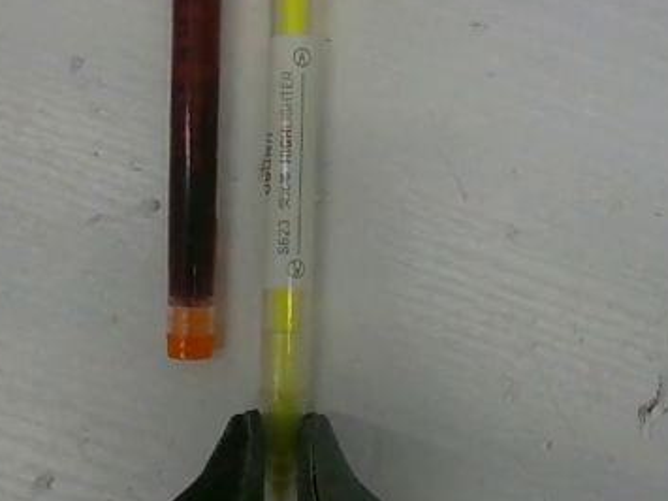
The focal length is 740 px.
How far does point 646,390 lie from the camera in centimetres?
14.9

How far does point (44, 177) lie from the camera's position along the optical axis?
14.8cm

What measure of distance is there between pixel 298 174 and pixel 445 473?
0.07 meters

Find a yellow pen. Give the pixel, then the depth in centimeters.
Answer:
(285, 110), 14.5 centimeters

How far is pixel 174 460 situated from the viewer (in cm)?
14.8

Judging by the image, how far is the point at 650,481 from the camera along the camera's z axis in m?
0.15

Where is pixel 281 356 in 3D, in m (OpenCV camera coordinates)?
(-0.011, 0.021, 0.146)

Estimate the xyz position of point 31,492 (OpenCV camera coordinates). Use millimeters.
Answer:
(-63, 50, 148)

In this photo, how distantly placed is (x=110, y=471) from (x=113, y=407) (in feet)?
0.04

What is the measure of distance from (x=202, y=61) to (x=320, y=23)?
2.5 cm

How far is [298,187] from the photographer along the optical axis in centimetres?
14.5

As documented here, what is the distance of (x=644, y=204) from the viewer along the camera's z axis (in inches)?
5.85

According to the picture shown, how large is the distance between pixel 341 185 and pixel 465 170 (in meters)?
0.03

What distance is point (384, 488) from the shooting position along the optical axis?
14.8 cm

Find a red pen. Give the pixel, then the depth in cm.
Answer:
(194,110), 14.3 cm

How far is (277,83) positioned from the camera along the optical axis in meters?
0.15
